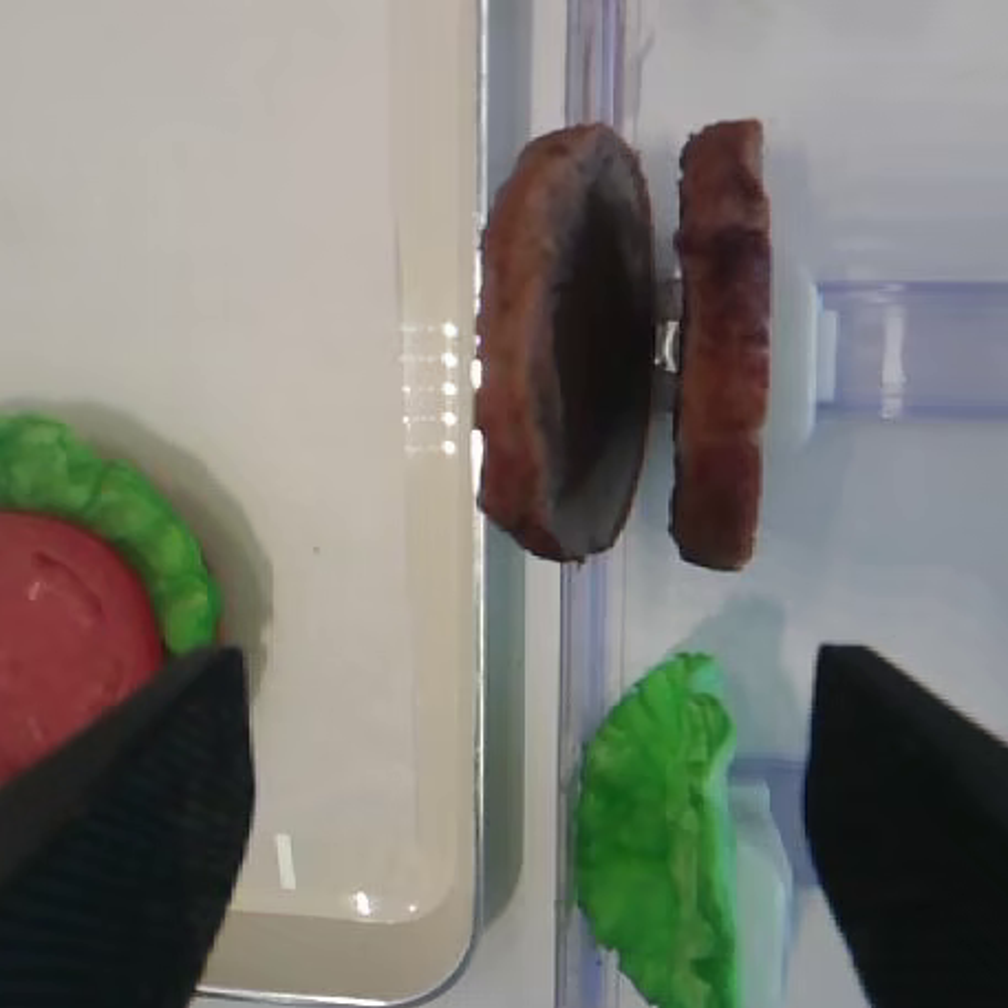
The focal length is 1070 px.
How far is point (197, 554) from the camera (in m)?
0.274
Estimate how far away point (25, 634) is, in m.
0.273
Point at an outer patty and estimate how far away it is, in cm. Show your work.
Position in the image: (565, 320)
Edge pixels: (556, 559), (576, 127)
Size in the image = sqrt((576 - 556)**2 + (559 - 127)**2) = 432 px
Actual size ~ 8.5 cm
Distance = focal length * actual size / size in the image = 1070 * 8.5 / 432 = 21.1 cm
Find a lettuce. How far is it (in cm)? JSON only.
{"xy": [653, 837], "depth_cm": 28.3}
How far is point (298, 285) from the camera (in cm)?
28.3
